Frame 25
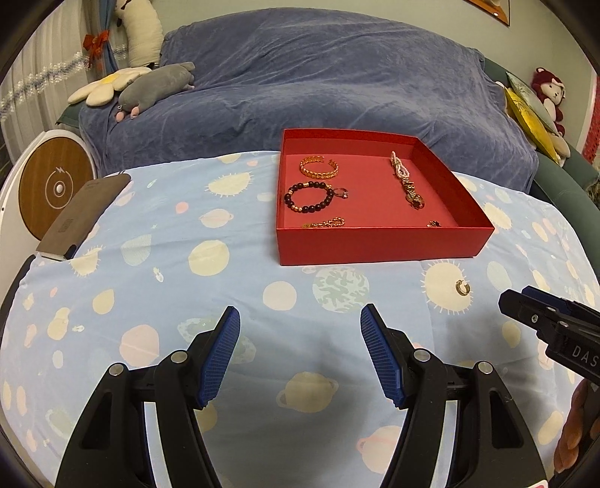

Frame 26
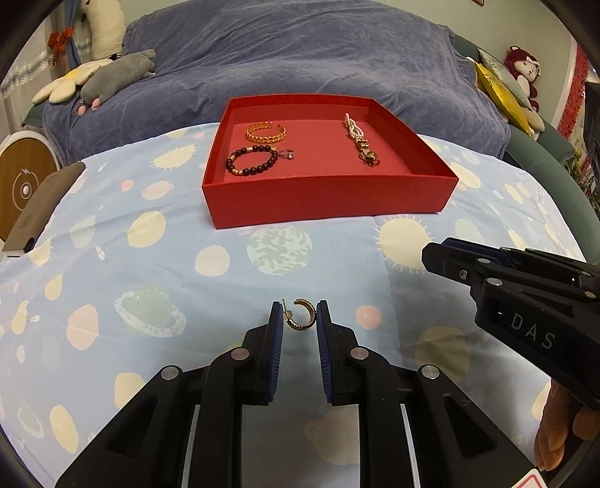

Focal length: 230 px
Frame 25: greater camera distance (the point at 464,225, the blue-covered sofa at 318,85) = The blue-covered sofa at 318,85.
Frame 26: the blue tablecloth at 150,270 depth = 166 mm.
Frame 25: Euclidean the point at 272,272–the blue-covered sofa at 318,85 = 904 mm.
